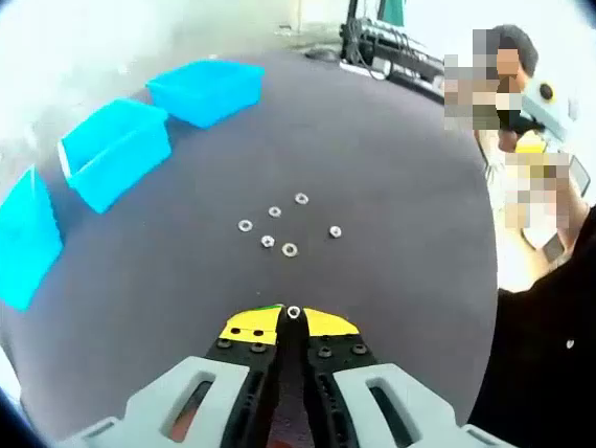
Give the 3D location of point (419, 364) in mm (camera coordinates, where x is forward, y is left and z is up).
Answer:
(111, -82, -96)

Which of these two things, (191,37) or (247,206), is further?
(191,37)

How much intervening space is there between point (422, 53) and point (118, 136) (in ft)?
2.396

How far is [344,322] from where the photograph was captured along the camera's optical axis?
0.301ft

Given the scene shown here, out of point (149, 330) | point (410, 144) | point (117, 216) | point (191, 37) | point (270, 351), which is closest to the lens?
point (270, 351)

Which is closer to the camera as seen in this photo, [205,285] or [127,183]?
[205,285]

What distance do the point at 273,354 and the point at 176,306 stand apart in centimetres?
8.9

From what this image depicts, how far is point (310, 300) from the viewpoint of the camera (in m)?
0.137

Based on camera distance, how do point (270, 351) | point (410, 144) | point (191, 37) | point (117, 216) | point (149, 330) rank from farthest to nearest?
point (191, 37)
point (410, 144)
point (117, 216)
point (149, 330)
point (270, 351)

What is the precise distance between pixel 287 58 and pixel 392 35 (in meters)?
0.311

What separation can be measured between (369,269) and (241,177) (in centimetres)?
13.5

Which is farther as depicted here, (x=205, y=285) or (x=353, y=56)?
(x=353, y=56)

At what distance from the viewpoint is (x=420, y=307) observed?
137mm

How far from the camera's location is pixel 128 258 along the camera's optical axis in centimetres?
13.6

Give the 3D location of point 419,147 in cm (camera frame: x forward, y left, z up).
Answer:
(26.4, -17.1, 10.5)

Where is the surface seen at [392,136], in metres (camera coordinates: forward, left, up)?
(0.268, -0.130, 0.118)

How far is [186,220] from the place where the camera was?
6.40 inches

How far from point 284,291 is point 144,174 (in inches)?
7.26

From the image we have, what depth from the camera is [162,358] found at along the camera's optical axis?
10.0 cm

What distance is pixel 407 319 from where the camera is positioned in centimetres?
13.1

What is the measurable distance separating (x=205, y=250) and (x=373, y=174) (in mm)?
173

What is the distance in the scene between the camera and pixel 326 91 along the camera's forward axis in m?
0.340

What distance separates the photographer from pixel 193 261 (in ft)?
0.471
